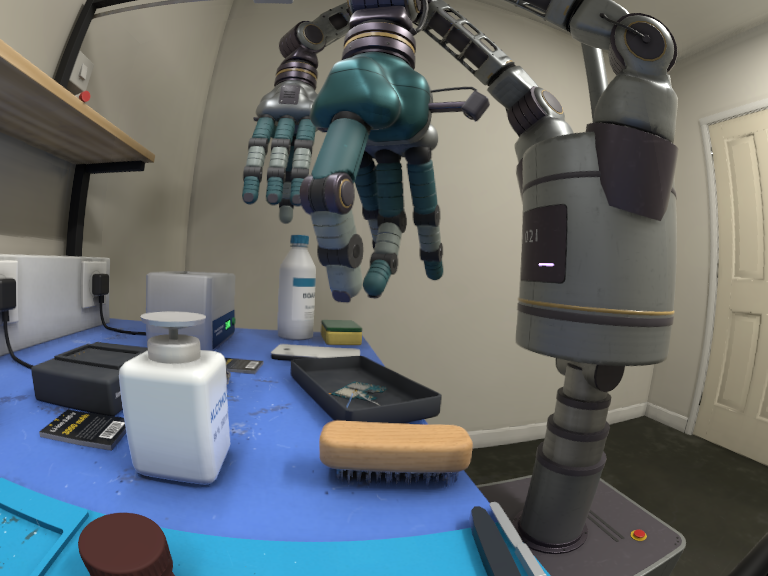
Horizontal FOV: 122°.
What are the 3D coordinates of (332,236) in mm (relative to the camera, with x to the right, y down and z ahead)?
(-43, -43, 296)

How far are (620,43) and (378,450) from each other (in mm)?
710

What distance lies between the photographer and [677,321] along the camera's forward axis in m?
1.840

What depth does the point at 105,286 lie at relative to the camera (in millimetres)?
529

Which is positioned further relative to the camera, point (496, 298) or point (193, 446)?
point (496, 298)

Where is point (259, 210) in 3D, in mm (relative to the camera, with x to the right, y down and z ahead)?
(-542, -337, 1484)

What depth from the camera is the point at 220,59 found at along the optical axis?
4.562ft

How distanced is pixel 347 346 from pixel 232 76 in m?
1.513

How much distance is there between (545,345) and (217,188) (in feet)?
4.703

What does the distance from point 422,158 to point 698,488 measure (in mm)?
1904

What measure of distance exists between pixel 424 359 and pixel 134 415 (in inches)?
61.42

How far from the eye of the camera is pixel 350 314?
1.586 metres

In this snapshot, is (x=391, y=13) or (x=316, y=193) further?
(x=391, y=13)

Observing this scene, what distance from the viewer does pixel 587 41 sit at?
51.6 cm

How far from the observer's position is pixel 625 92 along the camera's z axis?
45.2 cm

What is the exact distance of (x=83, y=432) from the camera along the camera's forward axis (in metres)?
0.187

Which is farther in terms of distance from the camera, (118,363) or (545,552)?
(545,552)

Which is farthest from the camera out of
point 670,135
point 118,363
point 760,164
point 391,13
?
point 760,164

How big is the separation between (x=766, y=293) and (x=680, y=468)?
1.066 meters

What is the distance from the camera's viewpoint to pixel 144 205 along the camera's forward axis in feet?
3.216

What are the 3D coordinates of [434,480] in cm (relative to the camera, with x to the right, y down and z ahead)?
(3.3, 12.6, 21.2)

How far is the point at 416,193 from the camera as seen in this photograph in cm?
40.9

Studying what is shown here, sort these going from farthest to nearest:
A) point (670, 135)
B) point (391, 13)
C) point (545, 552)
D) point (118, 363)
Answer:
point (545, 552)
point (670, 135)
point (391, 13)
point (118, 363)
